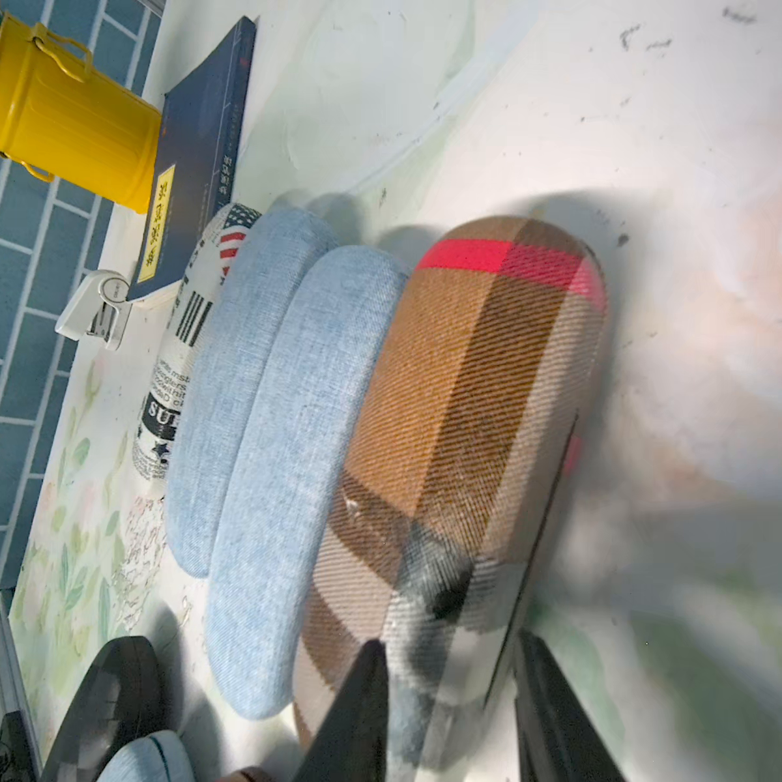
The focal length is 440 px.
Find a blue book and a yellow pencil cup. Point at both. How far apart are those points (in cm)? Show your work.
Blue book: pixel (203, 107), depth ≈ 34.6 cm
Yellow pencil cup: pixel (64, 120), depth ≈ 35.2 cm
Gap across the image ≈ 11.5 cm
Depth gap = 35.2 - 34.6 = 0.6 cm
Distance = sqrt(gap across the image^2 + depth gap^2) = sqrt(11.5^2 + 0.6^2) = 11.5 cm
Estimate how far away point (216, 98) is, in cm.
33.1
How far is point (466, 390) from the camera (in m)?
0.103
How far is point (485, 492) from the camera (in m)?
0.097
